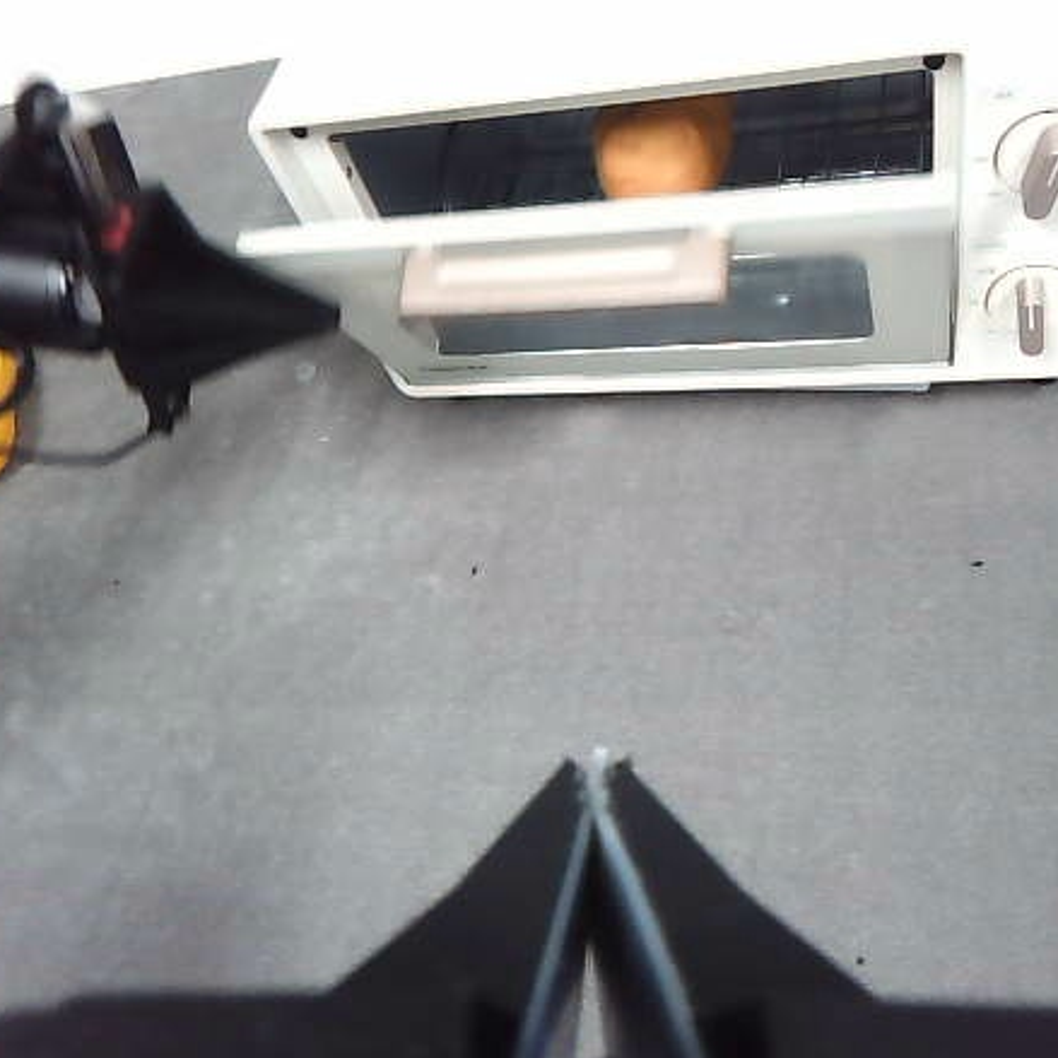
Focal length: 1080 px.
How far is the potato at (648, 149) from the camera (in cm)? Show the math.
Actual size ≈ 5.8 cm
Edges: (595, 155), (725, 142)
Size in the image = √((725 − 595)² + (155 − 142)²) = 131 px
Depth = focal length × actual size ÷ size in the image = 1080 × 5.8 ÷ 131 = 47.8 cm
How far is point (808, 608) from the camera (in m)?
0.510
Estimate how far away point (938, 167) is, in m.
0.435
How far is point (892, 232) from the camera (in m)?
0.461
